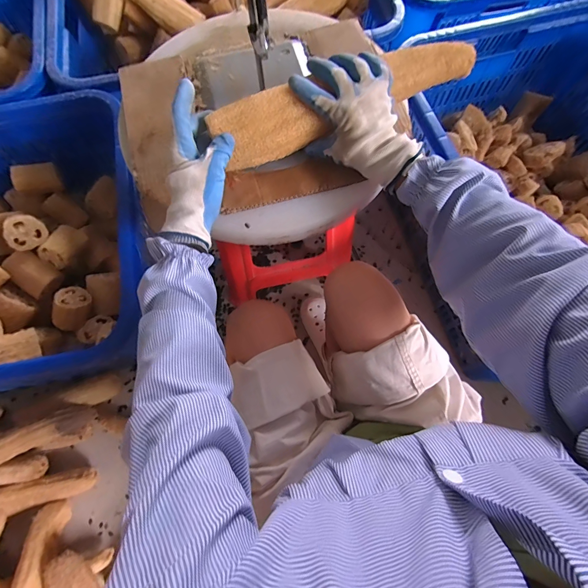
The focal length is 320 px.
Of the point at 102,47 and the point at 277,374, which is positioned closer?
the point at 277,374

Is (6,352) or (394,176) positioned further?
(6,352)

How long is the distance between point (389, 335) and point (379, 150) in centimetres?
24.0

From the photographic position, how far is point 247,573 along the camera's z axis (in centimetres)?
17.5

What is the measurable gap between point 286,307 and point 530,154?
73.6 cm

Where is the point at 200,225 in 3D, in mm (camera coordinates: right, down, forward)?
(-111, -81, 376)

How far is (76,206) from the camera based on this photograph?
0.81m

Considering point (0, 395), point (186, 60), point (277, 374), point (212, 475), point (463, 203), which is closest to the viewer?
point (212, 475)

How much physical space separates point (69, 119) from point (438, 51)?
740 millimetres

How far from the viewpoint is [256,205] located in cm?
45.1

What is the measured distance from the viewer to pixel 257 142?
406 mm

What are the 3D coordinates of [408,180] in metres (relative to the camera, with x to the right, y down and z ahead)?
(0.138, -0.136, 0.382)

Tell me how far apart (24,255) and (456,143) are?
993 millimetres

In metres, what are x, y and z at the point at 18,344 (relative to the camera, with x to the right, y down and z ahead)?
(-0.532, 0.097, 0.614)

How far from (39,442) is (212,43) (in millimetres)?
914

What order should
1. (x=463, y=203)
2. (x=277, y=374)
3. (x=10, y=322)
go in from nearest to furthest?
(x=463, y=203) < (x=277, y=374) < (x=10, y=322)

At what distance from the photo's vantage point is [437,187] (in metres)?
0.36

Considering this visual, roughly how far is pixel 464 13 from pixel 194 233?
96.5cm

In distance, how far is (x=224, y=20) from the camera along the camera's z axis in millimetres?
618

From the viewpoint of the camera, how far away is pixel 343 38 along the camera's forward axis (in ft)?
1.80

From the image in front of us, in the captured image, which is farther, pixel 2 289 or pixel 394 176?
pixel 2 289

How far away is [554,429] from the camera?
280 mm

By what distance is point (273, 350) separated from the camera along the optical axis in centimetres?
44.9
